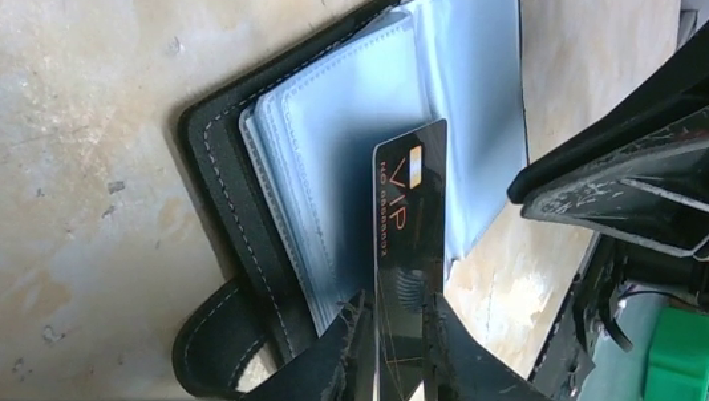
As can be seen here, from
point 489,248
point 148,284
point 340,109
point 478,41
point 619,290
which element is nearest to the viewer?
point 148,284

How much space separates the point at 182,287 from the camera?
0.125m

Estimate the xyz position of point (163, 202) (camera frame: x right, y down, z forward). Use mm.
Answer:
(-38, 1, 118)

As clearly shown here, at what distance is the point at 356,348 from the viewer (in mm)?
114

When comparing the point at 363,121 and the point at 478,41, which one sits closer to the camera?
the point at 363,121

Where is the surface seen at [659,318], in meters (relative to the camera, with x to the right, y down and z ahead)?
(0.433, 0.167, 0.775)

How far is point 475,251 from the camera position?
0.247 metres

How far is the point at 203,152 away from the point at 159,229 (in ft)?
0.058

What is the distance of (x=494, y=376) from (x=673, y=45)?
56.5cm

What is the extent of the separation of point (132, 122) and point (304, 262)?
0.168ft

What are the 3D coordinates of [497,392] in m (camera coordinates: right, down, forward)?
(0.021, 0.029, 0.083)

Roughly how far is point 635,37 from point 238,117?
38.2 centimetres

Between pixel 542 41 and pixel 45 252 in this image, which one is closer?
pixel 45 252

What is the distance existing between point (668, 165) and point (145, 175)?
0.567ft

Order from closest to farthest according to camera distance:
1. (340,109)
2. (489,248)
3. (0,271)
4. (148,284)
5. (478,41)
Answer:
(0,271) → (148,284) → (340,109) → (478,41) → (489,248)

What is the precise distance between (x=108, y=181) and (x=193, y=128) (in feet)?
0.060

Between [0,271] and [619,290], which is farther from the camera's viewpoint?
[619,290]

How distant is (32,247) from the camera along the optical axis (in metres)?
0.099

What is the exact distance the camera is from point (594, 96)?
0.353m

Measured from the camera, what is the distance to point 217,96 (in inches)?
4.64

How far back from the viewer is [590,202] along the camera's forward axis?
20.2 cm

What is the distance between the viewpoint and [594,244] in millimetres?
415

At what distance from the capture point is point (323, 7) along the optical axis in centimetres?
14.5
